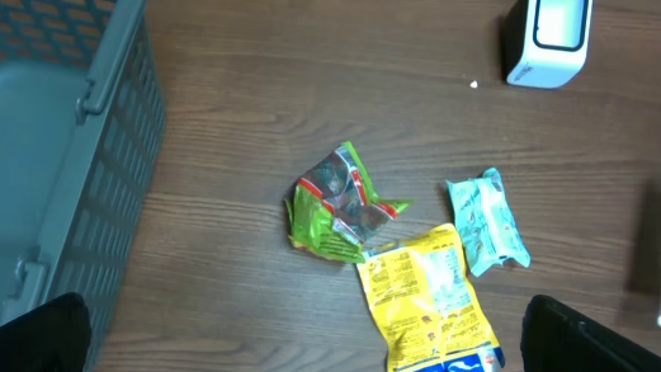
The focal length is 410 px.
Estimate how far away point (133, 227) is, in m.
0.45
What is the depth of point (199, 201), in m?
0.51
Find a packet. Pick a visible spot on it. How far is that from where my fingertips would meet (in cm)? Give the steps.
Where the fingertips would meet: pixel (296, 317), depth ~ 9.5 cm
Packet: pixel (431, 323), depth ~ 47.7 cm
Forward = object depth - fingertip depth = 47.7 - 9.5 = 38.2 cm
Right of the fingertips ~ 15.4 cm
Down from the fingertips ~ 14.3 cm
Distance = sqrt(forward**2 + right**2 + down**2) = sqrt(38.2**2 + 15.4**2 + 14.3**2) = 43.6 cm
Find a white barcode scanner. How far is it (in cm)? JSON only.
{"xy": [547, 23], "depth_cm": 54.7}
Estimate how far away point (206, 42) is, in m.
0.57
